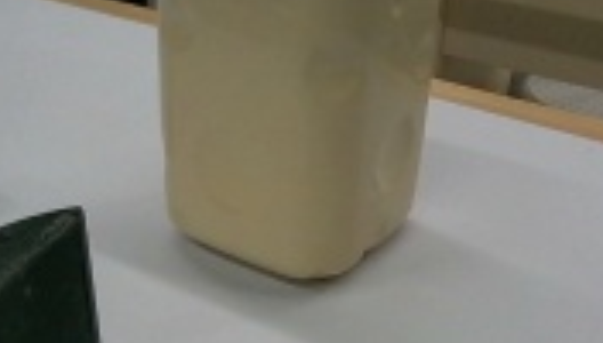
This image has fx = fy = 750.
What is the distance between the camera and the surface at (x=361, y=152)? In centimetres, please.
The camera is 24.8 centimetres from the surface at (x=361, y=152).
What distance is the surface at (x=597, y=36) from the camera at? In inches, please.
Roughly 53.6 inches.
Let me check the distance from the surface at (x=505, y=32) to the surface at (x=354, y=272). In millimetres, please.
Roughly 1285 millimetres.
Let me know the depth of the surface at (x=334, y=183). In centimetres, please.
Close to 24.7 centimetres.
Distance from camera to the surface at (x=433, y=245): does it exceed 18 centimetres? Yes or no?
Yes.
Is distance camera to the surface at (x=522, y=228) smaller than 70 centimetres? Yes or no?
Yes.
